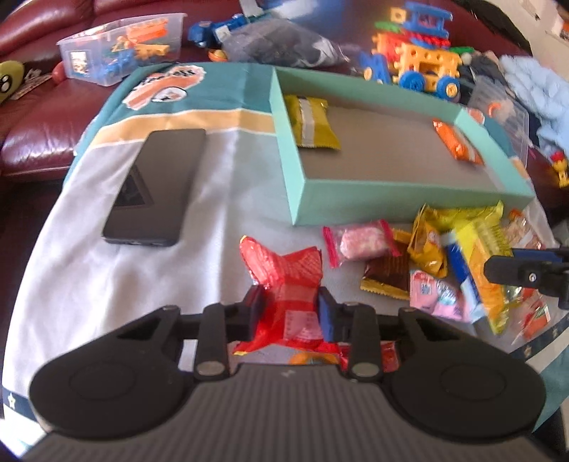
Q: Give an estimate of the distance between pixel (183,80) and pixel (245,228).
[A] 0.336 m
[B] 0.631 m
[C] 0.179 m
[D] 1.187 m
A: A
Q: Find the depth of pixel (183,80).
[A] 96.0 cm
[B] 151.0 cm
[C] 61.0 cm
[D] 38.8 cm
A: D
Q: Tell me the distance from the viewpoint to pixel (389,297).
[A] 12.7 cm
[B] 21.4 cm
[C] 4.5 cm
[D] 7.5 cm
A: B
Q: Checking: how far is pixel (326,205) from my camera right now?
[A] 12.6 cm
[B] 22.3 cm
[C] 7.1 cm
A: B
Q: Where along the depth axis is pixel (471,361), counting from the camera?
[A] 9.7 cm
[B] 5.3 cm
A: B
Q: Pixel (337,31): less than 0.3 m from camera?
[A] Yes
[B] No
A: B
